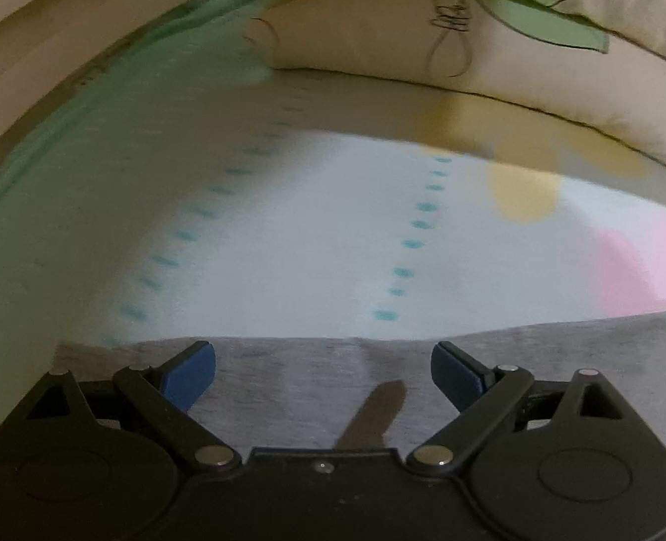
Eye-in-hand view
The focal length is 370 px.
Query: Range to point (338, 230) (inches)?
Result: Around 9.6in.
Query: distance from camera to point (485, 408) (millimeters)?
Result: Around 76mm.
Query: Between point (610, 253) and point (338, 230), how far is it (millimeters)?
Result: Around 201mm.
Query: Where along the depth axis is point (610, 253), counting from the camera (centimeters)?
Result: Around 21.5cm.
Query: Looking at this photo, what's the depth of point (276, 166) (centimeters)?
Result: Around 28.7cm.
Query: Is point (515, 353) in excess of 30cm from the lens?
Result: No.
